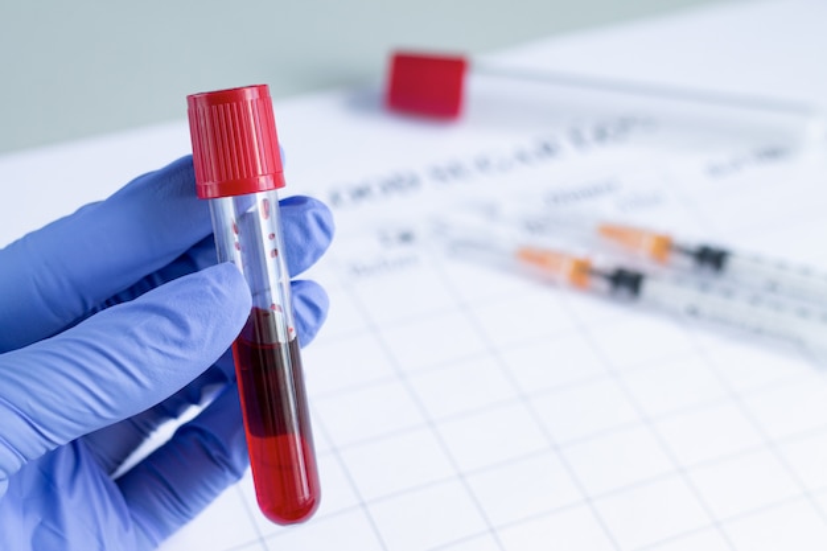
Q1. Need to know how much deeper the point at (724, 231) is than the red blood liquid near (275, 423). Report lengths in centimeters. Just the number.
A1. 9

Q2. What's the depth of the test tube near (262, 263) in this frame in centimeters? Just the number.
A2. 28

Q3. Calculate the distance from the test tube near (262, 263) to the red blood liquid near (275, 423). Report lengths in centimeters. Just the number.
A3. 3

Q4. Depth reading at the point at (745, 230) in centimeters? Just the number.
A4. 37

